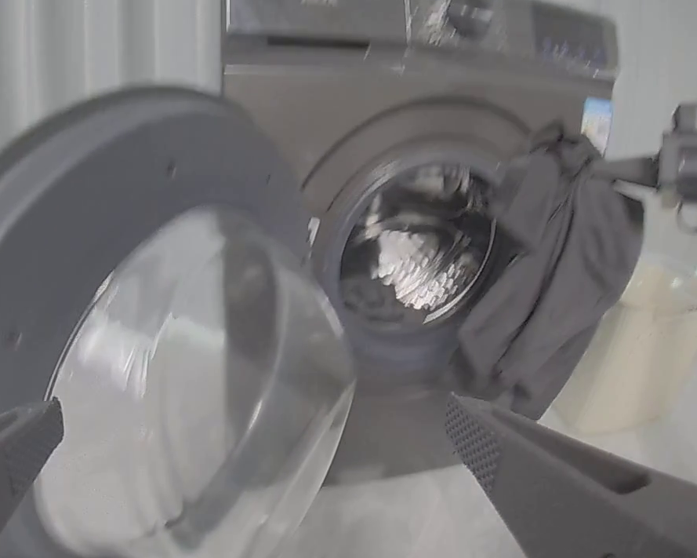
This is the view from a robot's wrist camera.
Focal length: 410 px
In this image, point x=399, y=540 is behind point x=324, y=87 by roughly 10.1 inches.
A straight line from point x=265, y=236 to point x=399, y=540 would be 24.9 inches long.
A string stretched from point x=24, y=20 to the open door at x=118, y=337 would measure 37.0 inches.
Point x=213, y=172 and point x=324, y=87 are 9.4 inches apart.
